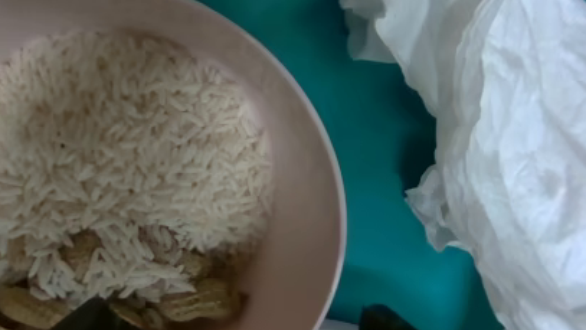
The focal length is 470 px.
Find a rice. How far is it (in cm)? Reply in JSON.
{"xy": [104, 140], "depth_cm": 13.1}
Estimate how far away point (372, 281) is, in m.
0.172
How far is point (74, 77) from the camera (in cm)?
13.0
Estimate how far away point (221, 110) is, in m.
0.137
